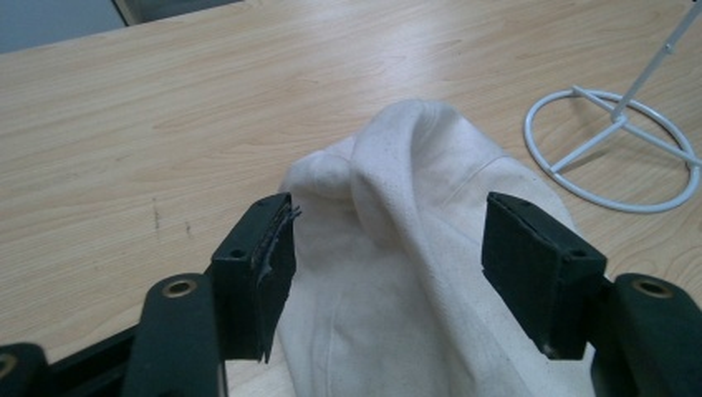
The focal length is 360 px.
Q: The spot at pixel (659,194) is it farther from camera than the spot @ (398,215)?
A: yep
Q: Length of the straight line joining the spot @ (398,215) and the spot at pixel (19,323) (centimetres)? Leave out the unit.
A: 25.1
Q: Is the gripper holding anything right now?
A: No, its jaws are open on either side of a piece of pale fabric and don't appear to be gripping it.
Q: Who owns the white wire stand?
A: I can't tell who owns it from the photo.
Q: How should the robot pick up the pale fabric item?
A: Close the jaws gently on the raised fold and lift slowly so the fabric doesn't slip or snag.
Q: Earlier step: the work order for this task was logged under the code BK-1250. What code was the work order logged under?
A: BK-1250
